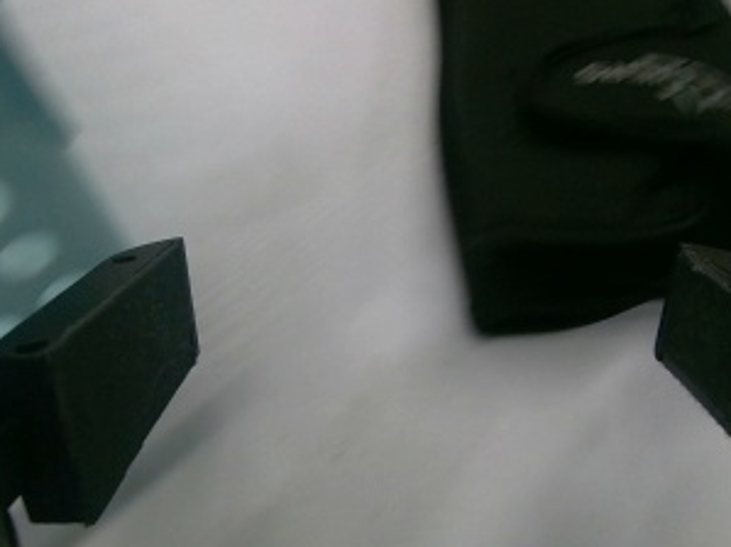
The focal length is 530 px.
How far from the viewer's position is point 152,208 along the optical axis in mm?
145

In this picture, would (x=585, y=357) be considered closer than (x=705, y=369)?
No

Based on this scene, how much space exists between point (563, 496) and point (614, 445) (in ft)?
0.058

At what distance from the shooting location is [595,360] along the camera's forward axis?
12.9 centimetres

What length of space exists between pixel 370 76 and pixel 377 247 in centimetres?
6.4

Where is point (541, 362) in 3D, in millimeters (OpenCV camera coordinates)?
(43, 22, 128)

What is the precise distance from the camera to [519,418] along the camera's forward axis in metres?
0.121

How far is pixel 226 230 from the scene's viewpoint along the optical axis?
143mm

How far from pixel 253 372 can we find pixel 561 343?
0.248ft

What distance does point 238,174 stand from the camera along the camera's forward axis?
5.98 inches

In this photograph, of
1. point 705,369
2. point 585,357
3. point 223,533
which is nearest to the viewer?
point 705,369

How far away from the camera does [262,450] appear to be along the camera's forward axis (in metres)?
0.117

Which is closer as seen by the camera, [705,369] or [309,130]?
[705,369]

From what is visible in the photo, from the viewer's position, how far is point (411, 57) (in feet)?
0.581

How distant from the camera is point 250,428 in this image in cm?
11.9

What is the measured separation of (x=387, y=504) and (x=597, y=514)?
0.046 meters

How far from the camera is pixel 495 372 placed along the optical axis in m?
0.126

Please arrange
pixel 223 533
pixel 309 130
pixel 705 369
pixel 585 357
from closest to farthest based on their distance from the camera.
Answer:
pixel 705 369
pixel 223 533
pixel 585 357
pixel 309 130

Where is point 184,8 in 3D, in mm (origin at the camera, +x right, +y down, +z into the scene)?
(-61, -90, 183)

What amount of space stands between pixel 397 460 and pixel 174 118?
0.382 feet

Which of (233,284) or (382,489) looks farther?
(233,284)

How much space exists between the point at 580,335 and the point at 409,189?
0.061 metres

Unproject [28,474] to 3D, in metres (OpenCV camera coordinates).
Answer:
(-0.042, 0.025, 0.068)
